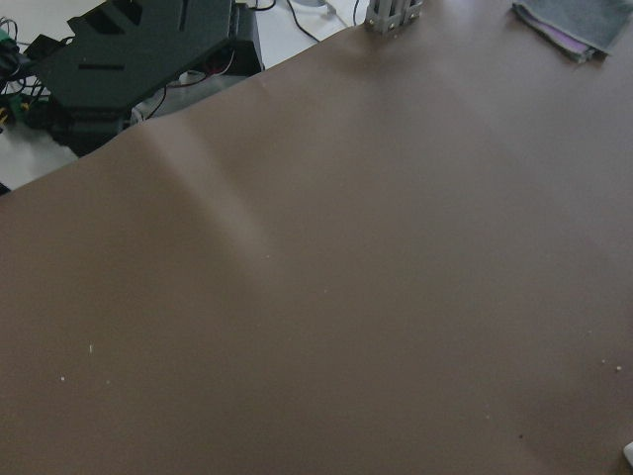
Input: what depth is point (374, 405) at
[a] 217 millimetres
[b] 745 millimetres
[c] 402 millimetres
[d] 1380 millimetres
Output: [c] 402 millimetres
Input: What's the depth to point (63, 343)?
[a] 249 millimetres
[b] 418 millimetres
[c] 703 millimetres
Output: [b] 418 millimetres
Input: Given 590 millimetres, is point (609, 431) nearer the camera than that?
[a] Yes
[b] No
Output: [a] Yes
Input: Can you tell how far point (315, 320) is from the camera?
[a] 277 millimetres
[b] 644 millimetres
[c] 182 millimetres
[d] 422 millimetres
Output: [d] 422 millimetres
